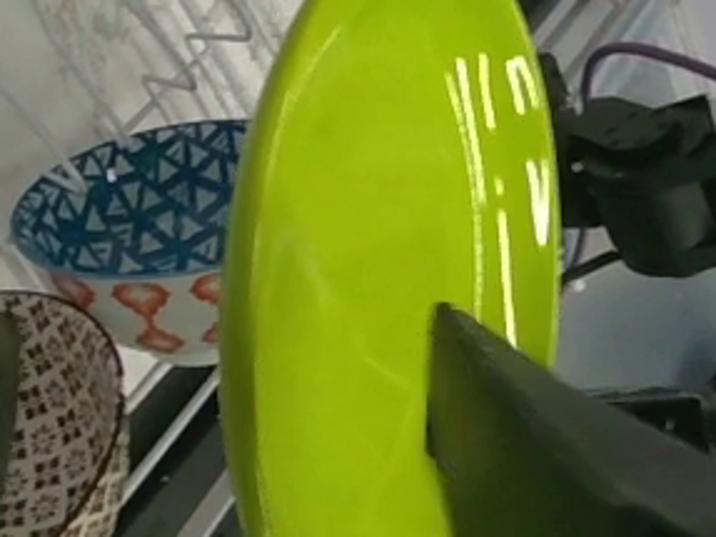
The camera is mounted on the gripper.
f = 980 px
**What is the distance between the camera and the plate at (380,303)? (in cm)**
Roughly 21.7 centimetres

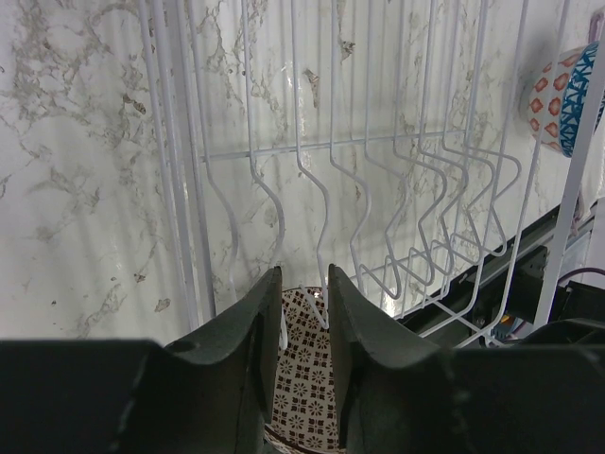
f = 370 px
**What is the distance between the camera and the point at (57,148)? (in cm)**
Roughly 18.0 centimetres

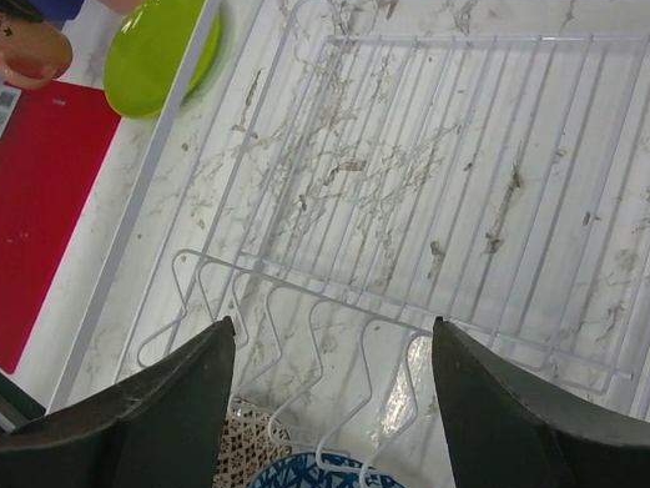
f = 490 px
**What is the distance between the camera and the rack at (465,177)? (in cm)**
Roughly 33.1 centimetres

